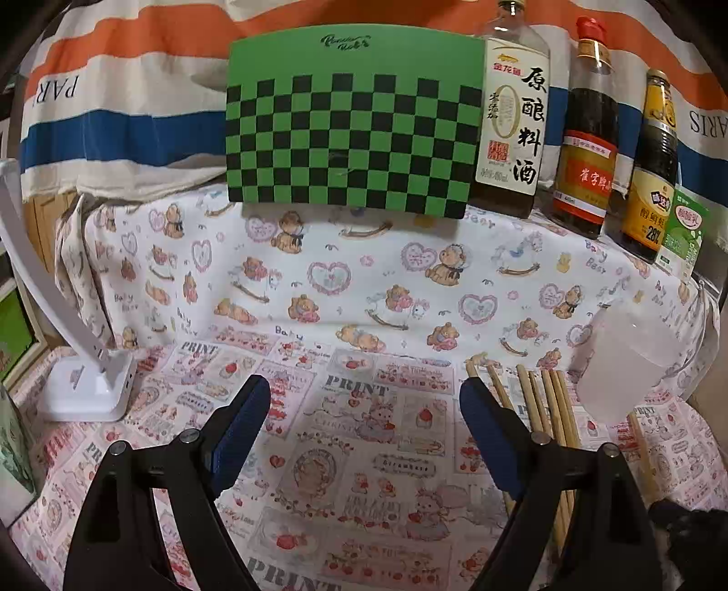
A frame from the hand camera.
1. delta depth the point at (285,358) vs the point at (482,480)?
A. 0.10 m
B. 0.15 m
A
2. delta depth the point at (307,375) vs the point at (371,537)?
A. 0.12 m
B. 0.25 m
A
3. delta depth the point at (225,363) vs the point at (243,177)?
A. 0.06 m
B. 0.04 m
A
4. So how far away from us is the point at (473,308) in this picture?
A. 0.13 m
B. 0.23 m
B
